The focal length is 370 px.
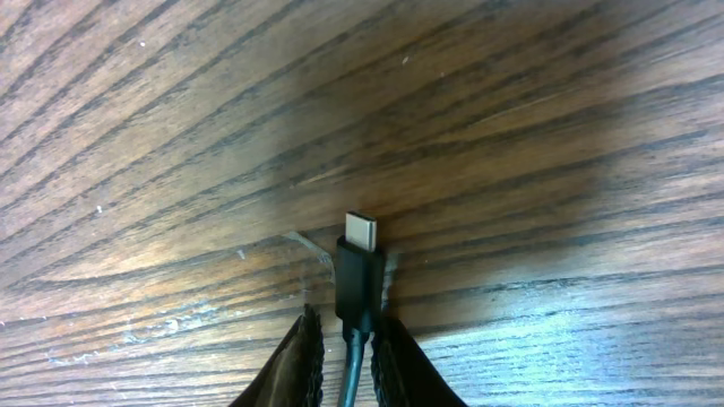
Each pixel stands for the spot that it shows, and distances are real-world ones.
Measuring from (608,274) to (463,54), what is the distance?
5.5 centimetres

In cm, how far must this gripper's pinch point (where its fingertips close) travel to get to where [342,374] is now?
2.0

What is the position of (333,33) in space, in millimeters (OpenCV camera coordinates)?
(-5, -33, 71)

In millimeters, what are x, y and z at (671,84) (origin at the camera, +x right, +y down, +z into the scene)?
(53, -20, 61)

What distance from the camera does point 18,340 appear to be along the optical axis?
0.140 m

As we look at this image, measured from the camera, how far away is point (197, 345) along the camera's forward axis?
0.116m

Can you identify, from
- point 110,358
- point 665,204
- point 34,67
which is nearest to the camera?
point 665,204

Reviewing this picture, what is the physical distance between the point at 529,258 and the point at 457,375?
0.040 m

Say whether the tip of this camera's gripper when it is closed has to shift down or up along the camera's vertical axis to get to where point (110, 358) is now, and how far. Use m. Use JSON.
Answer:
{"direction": "down", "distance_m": 0.022}

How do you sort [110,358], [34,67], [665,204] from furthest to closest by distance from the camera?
[110,358]
[34,67]
[665,204]

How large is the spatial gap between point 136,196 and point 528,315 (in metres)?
0.104

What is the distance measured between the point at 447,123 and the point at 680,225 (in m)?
0.049

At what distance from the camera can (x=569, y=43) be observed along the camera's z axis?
6.2 cm

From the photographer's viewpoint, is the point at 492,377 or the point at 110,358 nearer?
the point at 492,377

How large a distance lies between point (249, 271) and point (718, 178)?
102 mm

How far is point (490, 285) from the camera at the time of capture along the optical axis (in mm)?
84

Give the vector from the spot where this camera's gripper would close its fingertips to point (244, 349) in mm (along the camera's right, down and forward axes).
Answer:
(-35, 10, 17)

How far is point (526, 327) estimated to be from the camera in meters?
0.086

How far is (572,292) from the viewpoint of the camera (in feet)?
0.263

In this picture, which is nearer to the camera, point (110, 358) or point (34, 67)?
point (34, 67)

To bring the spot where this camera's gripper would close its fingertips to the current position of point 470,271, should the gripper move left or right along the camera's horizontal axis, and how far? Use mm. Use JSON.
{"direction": "right", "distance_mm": 26}

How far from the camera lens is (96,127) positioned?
9.2 cm

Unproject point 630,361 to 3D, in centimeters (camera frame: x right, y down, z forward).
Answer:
(6.2, 3.7, 8.3)

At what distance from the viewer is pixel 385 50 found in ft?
0.228

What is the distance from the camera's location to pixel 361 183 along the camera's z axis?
0.267ft

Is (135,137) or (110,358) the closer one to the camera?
(135,137)

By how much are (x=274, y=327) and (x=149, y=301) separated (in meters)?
0.042
